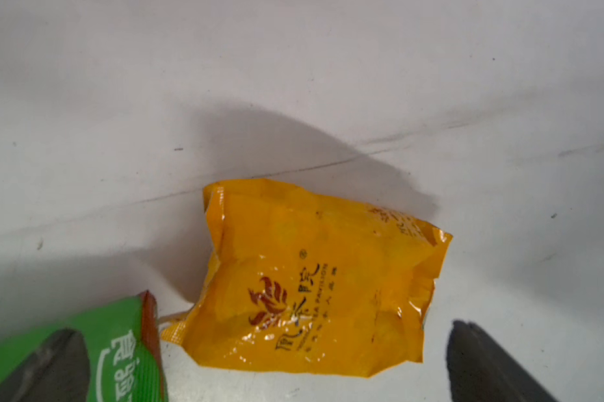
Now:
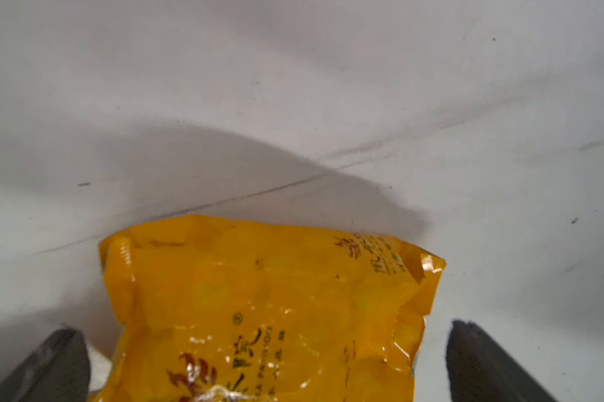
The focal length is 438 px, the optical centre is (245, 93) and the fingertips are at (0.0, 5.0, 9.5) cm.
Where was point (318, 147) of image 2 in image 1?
[355, 135]
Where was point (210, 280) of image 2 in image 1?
[285, 222]
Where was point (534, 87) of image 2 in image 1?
[523, 100]
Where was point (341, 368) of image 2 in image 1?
[372, 309]
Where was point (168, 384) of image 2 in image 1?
[249, 302]
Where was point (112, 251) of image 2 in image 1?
[213, 194]
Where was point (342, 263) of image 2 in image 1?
[377, 223]
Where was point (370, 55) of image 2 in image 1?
[397, 64]
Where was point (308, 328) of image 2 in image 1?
[353, 268]
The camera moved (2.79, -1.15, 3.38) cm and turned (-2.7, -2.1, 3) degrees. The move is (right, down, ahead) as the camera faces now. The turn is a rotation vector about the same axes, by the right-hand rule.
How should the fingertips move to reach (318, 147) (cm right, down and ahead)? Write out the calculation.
Match in image 1: (355, 135)
Lens distortion: small
With the camera's turn undone = (355, 135) rotated by (2.7, 2.1, -3) degrees = (373, 108)
Shift in x = 373 - 318 = 55 px
Pixels from centre = 373 - 245 = 128 px
Depth = (focal length · move right - pixels from centre · move ahead) / shift = (438 · 2.79 - 128 · 3.38) / 55 = (1222.02 - 432.64) / 55 = 789.38 / 55 = 14.4 cm
Right of the camera ≈ 2.4 cm
Down from the camera ≈ 1.6 cm
Offset = (right, down, depth) - fingertips = (2.4, 1.6, 14.4) - (0.0, 5.0, 9.5) = (2.4, -3.4, 4.9) cm
Is that point where the fingertips would close? no
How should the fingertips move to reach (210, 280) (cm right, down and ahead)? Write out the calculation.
Match in image 1: (285, 222)
Lens distortion: small
With the camera's turn undone = (285, 222) rotated by (2.7, 2.1, -3) degrees = (307, 198)
Shift in x = 307 - 210 = 97 px
Pixels from centre = 307 - 245 = 62 px
Depth = (focal length · move right - pixels from centre · move ahead) / shift = (438 · 2.79 - 62 · 3.38) / 97 = (1222.02 - 209.56) / 97 = 1012.46 / 97 = 10.4 cm
Right of the camera ≈ -0.8 cm
Down from the camera ≈ 4.2 cm
Offset = (right, down, depth) - fingertips = (-0.8, 4.2, 10.4) - (0.0, 5.0, 9.5) = (-0.8, -0.8, 0.9) cm
Is that point where the fingertips would close? maybe
